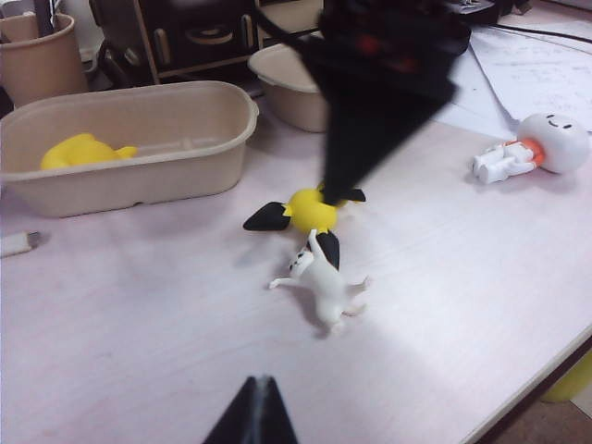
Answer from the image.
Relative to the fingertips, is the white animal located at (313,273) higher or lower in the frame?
Higher.

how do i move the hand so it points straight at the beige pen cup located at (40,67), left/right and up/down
Left: 19.4 centimeters; up: 2.8 centimeters.

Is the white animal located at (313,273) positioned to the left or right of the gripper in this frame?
Right.

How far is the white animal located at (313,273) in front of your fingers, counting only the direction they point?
About 12.7 centimeters.

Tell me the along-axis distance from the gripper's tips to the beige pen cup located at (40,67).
About 27.2 centimeters.

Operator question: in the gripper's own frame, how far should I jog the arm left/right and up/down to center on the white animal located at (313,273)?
Right: 1.3 centimeters; down: 5.9 centimeters.

